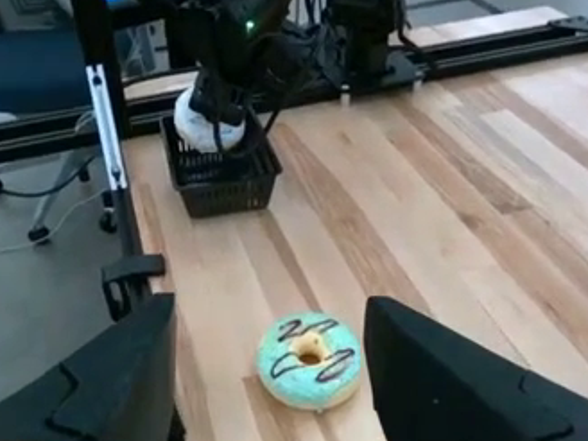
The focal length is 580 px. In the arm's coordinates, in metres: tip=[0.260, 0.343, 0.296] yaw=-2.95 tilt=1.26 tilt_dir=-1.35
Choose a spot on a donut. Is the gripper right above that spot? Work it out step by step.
Donut: at (311, 361)
Spot straight below the gripper: below the image
Offset right in the image ≈ 0.029 m
Offset up in the image ≈ 0.219 m
Image right, in the arm's axes = (cos(yaw), sin(yaw)) = (cos(-2.95), sin(-2.95)) = (-0.982, -0.190)
Image up, in the arm's axes = (-sin(yaw), cos(yaw)) = (0.190, -0.982)
Move = offset right * image right + offset up * image up = 0.029 * (-0.982, -0.190) + 0.219 * (0.190, -0.982) = (0.013, -0.221) m
Target = tip + move = (0.260, 0.343) + (0.013, -0.221) = (0.273, 0.122) m
Distance to move = sqrt(0.013^2 + (-0.221)^2) = 0.221 m
Lined up (within 0.02 m)? 0.221 >= 0.02, so no
